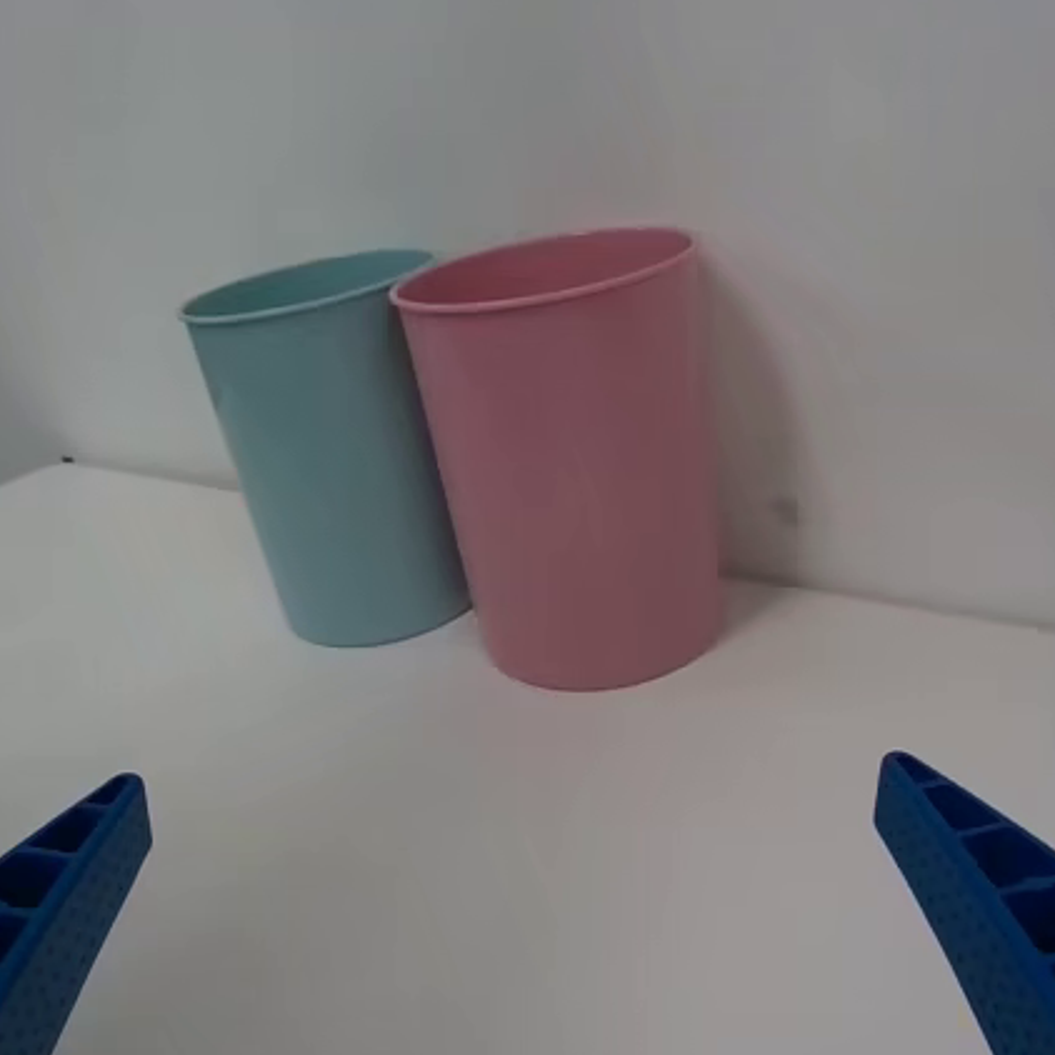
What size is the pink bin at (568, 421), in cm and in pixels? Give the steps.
Actual size ≈ 26.6 cm
Edges: (536, 241), (645, 677)
Size in pixels = √((645 - 536)² + (677 - 241)²) = 449 px
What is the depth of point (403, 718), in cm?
55.0
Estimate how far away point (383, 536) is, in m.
0.60
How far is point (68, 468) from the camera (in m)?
1.10
